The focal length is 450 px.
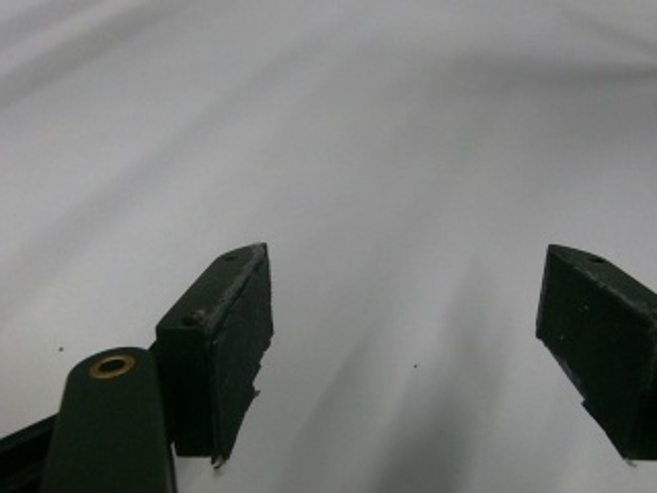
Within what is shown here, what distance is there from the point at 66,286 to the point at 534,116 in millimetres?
207

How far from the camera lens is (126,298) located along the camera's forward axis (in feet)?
0.508

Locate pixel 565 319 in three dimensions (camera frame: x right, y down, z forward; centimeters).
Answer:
(5.0, 1.5, 8.9)

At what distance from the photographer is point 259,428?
0.128 m

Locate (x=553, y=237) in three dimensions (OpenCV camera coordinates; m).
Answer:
(0.086, -0.003, 0.163)

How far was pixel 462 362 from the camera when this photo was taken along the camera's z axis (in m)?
0.136

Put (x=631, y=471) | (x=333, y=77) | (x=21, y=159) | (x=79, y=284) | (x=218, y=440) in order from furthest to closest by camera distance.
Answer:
1. (x=333, y=77)
2. (x=21, y=159)
3. (x=79, y=284)
4. (x=631, y=471)
5. (x=218, y=440)

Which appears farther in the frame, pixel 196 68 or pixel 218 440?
pixel 196 68

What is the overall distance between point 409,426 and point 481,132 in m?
0.135

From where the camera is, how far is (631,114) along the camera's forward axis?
0.204m

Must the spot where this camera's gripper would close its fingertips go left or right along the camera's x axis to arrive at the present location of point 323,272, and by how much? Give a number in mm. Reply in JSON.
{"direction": "left", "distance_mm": 21}

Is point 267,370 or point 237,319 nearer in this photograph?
point 237,319

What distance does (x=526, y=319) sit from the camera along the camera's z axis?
0.143 meters

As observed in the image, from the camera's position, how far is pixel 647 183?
17.7 cm

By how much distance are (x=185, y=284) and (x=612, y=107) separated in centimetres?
21.1

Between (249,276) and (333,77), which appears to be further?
(333,77)

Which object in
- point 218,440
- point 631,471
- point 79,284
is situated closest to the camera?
point 218,440

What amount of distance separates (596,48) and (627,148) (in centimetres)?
8.5

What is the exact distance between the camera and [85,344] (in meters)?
0.146

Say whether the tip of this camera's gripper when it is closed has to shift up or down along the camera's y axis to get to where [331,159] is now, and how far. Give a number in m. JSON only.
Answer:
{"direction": "up", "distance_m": 0.045}

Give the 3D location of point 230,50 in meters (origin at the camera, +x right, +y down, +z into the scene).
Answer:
(-0.051, -0.105, 0.243)

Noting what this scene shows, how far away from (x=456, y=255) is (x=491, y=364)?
4.2 centimetres

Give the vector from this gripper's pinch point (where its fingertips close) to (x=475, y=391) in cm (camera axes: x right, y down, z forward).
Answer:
(2.4, 3.6, 1.8)

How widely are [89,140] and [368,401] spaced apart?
164mm

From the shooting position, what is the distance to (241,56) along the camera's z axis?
0.239 metres

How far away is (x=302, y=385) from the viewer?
13.4 centimetres

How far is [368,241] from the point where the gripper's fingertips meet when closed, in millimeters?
54
